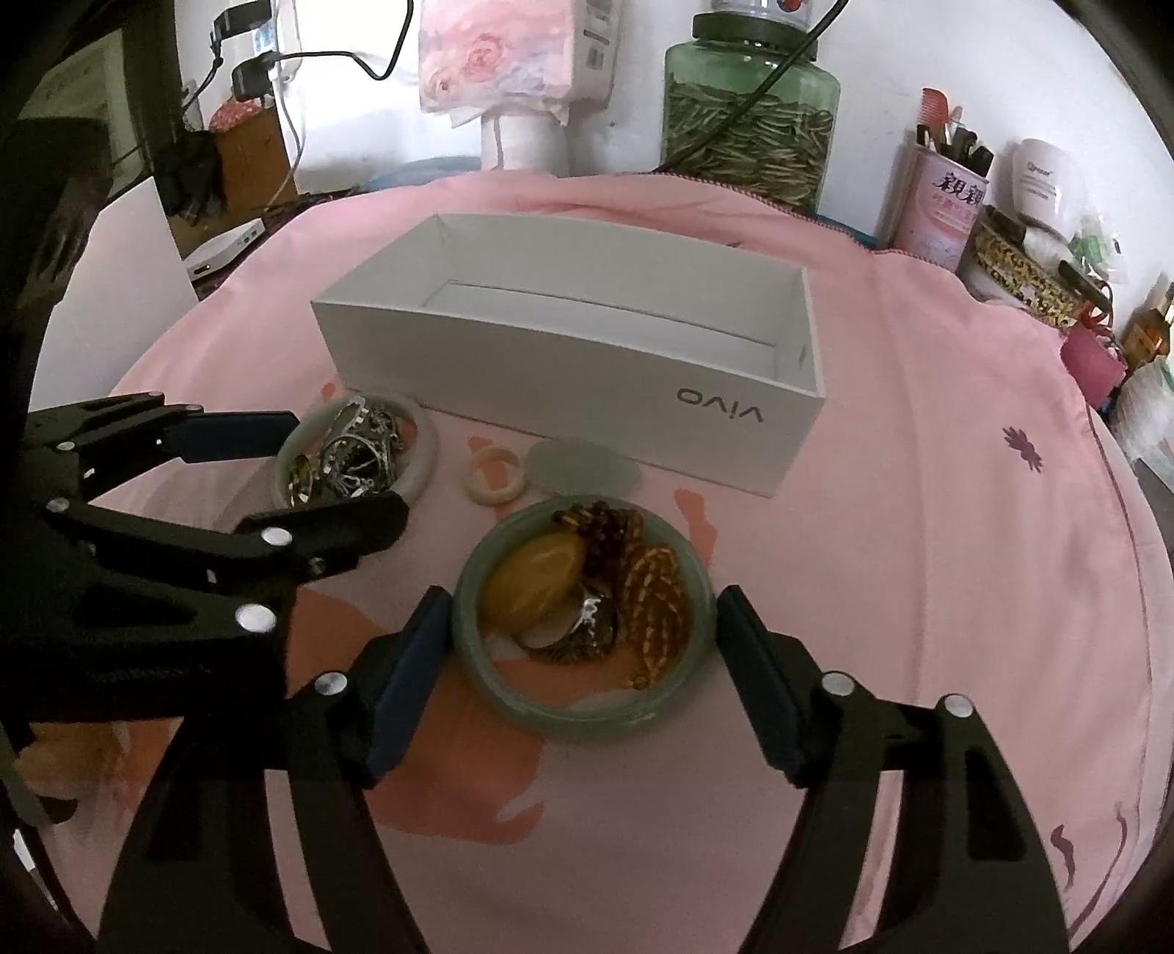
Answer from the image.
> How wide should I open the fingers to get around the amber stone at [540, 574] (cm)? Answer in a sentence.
To grasp the amber stone at [540, 574], the gripper must open about 1.9 centimeters.
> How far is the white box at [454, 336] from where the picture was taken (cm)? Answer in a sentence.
From the viewpoint of this photo, the white box at [454, 336] is 13.6 centimeters away.
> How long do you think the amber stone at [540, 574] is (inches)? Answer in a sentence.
A ruler laid along the amber stone at [540, 574] would read about 1.3 inches.
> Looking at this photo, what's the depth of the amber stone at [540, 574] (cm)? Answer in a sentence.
In camera coordinates, the amber stone at [540, 574] has a depth of 11.5 centimeters.
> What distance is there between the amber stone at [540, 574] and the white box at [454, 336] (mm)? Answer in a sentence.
The amber stone at [540, 574] and the white box at [454, 336] are 80 millimeters apart.
